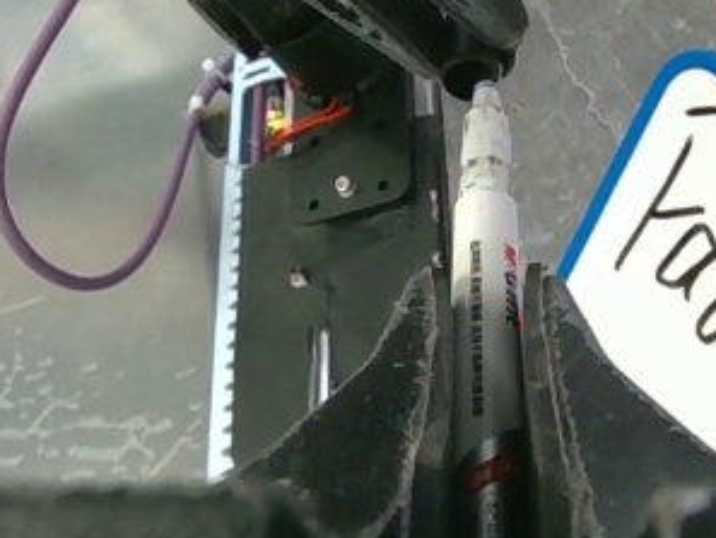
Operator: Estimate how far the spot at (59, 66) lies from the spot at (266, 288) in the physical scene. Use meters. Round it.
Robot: Around 0.27 m
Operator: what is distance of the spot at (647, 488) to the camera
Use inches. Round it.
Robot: Around 3 in
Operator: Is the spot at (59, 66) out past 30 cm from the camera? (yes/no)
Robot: Yes
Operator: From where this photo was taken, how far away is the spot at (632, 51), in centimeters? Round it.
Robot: Around 51 cm
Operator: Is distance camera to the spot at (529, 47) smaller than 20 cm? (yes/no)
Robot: No
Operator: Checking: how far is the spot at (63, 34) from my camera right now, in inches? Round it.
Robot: Around 29 in
